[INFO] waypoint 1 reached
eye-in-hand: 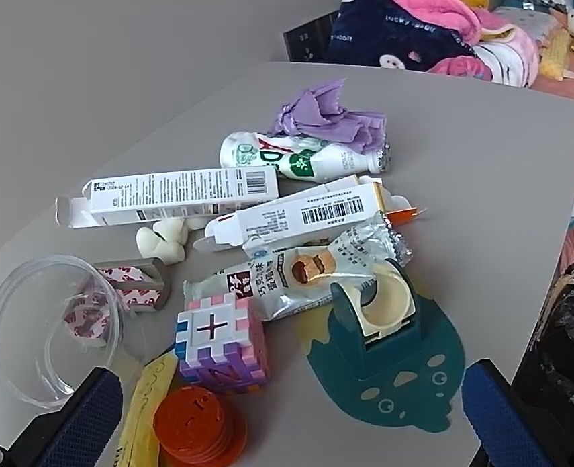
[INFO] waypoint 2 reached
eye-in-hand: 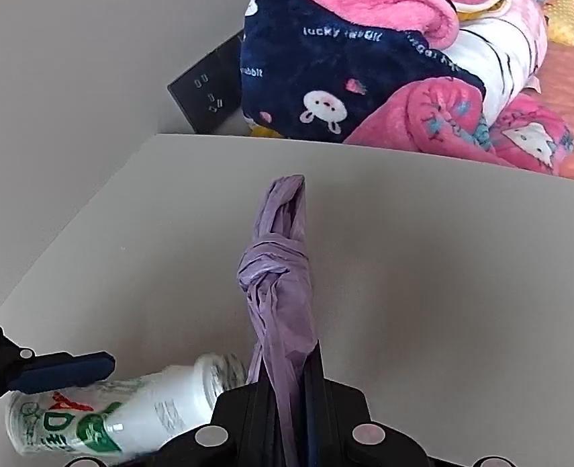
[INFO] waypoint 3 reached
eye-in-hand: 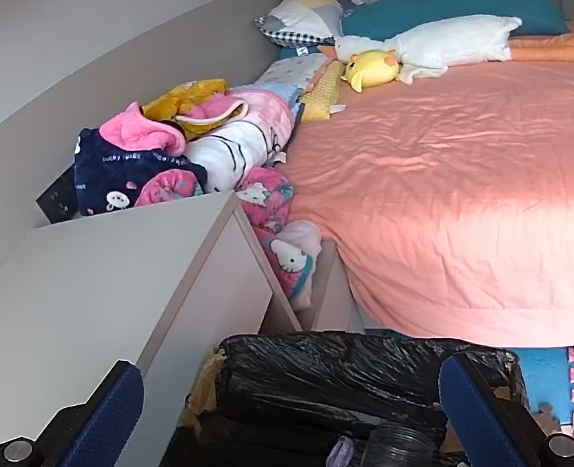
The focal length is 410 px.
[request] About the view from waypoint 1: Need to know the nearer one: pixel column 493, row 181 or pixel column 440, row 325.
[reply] The nearer one is pixel column 440, row 325.
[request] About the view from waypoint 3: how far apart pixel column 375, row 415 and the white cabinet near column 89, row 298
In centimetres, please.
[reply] 36.4 centimetres
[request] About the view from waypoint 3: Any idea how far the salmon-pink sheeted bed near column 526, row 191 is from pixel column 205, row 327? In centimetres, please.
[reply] Straight line: 71.0 centimetres.
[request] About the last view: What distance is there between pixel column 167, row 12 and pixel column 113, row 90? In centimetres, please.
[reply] About 42.6 centimetres apart.
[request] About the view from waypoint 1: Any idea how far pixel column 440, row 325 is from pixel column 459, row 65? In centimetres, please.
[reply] They're about 47.2 centimetres apart.
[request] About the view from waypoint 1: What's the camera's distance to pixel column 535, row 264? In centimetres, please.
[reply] Roughly 22.8 centimetres from the viewpoint.
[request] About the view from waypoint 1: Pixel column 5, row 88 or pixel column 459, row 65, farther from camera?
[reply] Pixel column 459, row 65 is further.
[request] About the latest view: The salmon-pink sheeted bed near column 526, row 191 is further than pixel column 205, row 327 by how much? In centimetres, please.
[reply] By about 32.3 centimetres.
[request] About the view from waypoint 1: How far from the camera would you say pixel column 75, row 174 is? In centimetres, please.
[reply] I'd estimate 47.2 centimetres.
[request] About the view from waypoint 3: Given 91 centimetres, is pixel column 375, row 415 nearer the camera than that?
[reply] yes
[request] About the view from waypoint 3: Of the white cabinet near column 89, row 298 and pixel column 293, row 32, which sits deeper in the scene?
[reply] Pixel column 293, row 32 is the farther one.
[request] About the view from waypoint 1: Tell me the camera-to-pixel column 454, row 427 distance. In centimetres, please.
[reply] 16.9 centimetres, roughly.
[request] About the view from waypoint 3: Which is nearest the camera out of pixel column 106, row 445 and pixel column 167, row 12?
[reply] The closer one is pixel column 106, row 445.
